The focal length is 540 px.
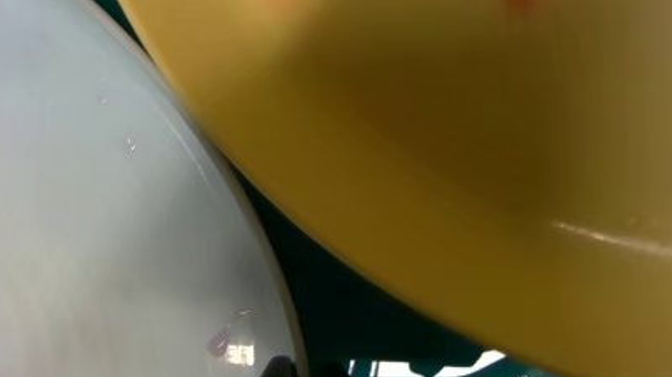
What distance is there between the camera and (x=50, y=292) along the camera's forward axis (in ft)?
0.34

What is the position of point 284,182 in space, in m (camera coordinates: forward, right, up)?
(0.093, -0.009, 0.001)

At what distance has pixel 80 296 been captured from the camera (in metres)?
0.10

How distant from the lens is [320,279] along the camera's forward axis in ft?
0.34

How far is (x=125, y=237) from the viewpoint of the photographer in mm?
99

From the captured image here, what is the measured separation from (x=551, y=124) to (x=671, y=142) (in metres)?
0.02

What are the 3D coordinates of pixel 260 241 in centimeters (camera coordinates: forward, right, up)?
(9.7, -1.4, -0.9)

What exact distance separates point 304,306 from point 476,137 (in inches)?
1.76

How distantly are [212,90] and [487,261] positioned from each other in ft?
0.18

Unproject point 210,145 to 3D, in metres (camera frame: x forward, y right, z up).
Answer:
(0.094, -0.022, 0.007)

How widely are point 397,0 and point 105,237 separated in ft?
0.22

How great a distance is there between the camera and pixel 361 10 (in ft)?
0.28

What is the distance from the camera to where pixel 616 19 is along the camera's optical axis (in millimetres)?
81

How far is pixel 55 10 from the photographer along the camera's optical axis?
3.59 inches

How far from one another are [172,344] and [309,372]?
2.7 centimetres

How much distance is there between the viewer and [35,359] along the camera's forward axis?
109 millimetres

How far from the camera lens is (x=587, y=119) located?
3.36 inches

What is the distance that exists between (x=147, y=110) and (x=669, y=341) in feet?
0.31
